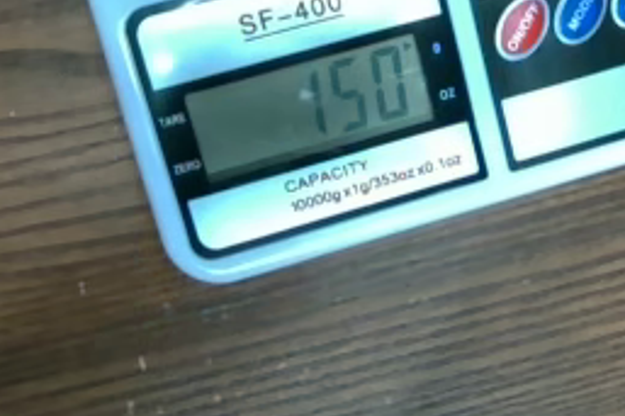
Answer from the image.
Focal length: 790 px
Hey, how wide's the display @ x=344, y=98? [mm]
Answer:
20 mm or so.
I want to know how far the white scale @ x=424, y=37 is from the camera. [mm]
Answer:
It's 177 mm away.
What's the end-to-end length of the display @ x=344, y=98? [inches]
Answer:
Roughly 2.0 in at its longest.
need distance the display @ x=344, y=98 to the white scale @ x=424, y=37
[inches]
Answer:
That's roughly 0.9 in.
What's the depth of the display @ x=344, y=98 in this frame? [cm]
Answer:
17.6 cm or so.
